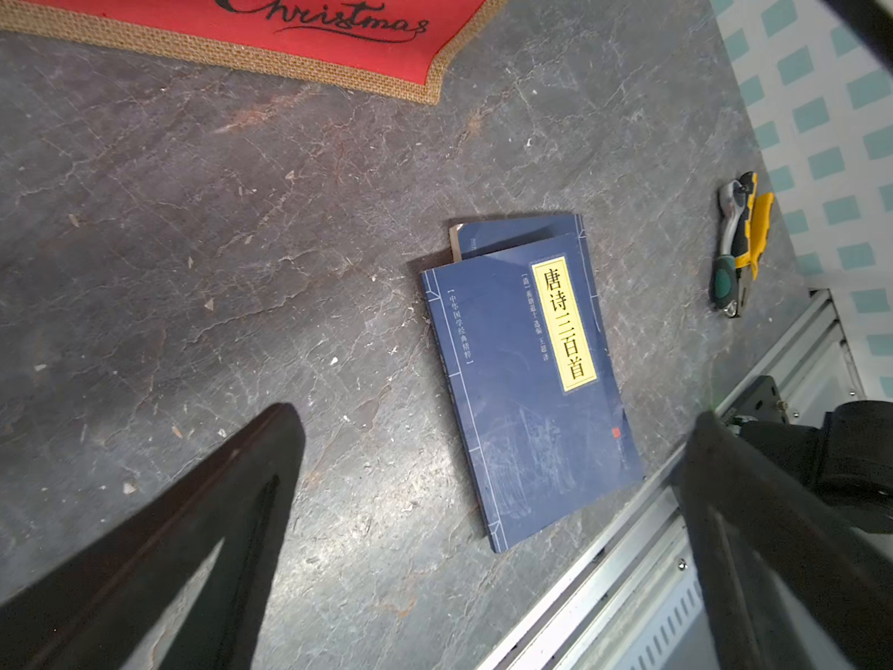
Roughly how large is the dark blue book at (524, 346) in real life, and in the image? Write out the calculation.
True size ≈ 19.0 cm
Endpoints: (500, 250), (567, 514)
Apparent size = √((567 - 500)² + (514 - 250)²) = 272 px
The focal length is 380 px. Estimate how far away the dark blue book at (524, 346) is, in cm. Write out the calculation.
Depth = focal length · true size / apparent size = 380 · 19.0 / 272 = 26.5 cm
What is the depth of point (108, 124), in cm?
20.2
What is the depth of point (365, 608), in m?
0.23
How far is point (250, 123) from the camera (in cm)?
22.7
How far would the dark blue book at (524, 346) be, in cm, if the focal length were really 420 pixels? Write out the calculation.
Depth = focal length · true size / apparent size = 420 · 19.0 / 272 = 29.3 cm
